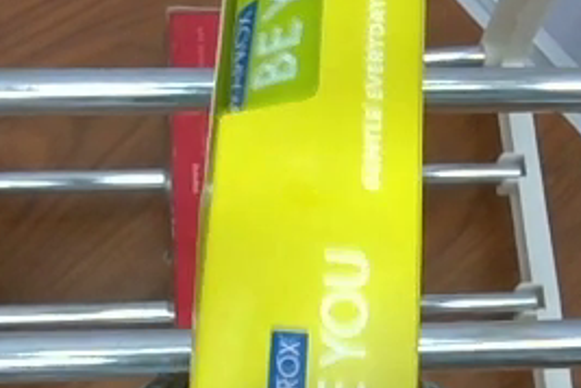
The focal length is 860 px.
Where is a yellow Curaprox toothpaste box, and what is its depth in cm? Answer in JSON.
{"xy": [305, 147], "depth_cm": 13.6}
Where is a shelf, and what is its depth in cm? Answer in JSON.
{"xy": [566, 86], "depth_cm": 18.6}
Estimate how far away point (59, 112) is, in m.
0.182
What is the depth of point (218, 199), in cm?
13.4
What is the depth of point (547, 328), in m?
0.172
